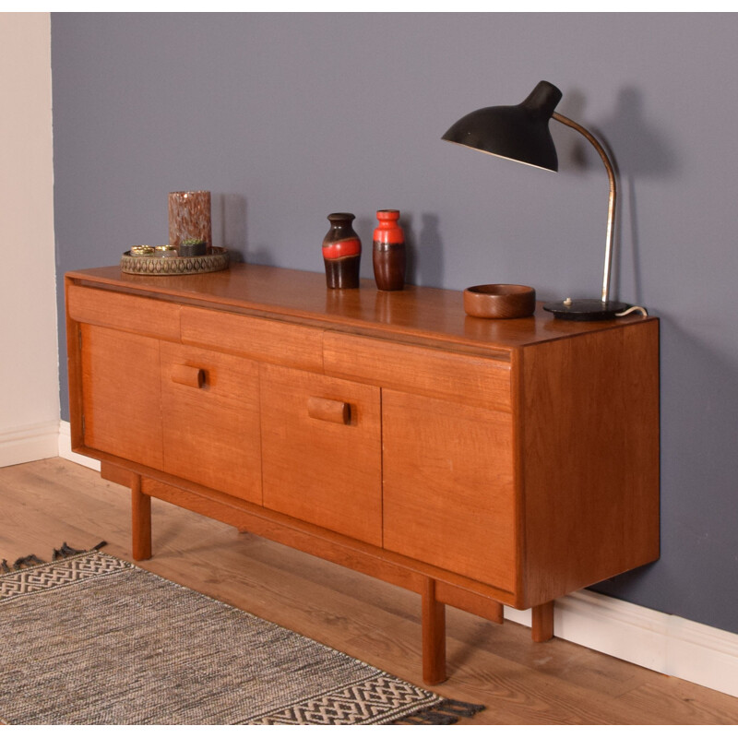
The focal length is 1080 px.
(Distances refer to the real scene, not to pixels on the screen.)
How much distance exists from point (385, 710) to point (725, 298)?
3.65 ft

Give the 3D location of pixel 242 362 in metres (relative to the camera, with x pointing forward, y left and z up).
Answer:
(2.68, 0.31, 0.02)

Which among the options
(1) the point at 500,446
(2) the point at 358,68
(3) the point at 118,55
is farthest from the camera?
(3) the point at 118,55

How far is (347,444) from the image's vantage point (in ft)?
8.01

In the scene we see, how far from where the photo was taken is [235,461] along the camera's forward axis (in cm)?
276

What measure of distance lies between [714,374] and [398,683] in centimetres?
96

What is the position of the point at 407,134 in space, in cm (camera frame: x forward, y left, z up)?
(279, -10, 61)

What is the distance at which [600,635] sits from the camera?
253cm

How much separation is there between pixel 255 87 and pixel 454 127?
3.66 feet

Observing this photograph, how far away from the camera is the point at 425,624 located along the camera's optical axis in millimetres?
2375

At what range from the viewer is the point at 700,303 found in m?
2.25

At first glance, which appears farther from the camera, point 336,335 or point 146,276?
point 146,276

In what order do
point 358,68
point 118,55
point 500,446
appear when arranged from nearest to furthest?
point 500,446 → point 358,68 → point 118,55

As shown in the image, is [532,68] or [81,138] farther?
[81,138]

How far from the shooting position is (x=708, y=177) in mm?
2203

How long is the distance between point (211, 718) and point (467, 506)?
0.69 m

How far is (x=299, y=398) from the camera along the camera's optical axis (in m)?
2.54

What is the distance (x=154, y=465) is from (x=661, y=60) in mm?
1711

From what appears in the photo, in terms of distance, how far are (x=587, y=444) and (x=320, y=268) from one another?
1.17 metres

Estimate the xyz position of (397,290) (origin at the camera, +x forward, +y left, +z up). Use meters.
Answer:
(2.73, -0.07, 0.20)

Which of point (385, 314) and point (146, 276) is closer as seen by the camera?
point (385, 314)

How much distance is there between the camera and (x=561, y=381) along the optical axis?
83.6 inches

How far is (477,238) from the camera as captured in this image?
2662 millimetres
